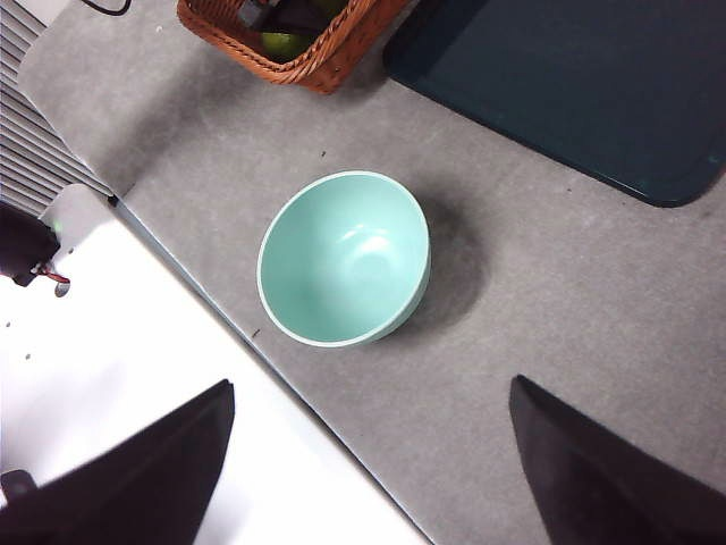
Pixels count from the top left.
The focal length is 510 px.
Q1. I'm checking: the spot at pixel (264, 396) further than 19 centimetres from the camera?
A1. yes

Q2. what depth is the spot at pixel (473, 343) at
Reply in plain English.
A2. The image puts the spot at pixel (473, 343) at a depth of 33.3 centimetres.

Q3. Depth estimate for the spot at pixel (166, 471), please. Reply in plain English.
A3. The range from the camera to the spot at pixel (166, 471) is 9.0 centimetres.

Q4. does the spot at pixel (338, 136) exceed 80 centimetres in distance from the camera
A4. no

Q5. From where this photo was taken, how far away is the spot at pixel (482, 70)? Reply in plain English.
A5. The spot at pixel (482, 70) is at a depth of 39.5 centimetres.

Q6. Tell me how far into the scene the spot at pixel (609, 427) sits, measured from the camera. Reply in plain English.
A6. The spot at pixel (609, 427) has a depth from the camera of 29.0 centimetres.

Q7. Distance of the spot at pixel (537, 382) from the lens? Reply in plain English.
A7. The spot at pixel (537, 382) sits 31.1 centimetres from the camera.

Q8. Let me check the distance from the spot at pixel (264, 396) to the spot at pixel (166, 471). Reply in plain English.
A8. A string stretched from the spot at pixel (264, 396) to the spot at pixel (166, 471) would measure 29.4 centimetres.

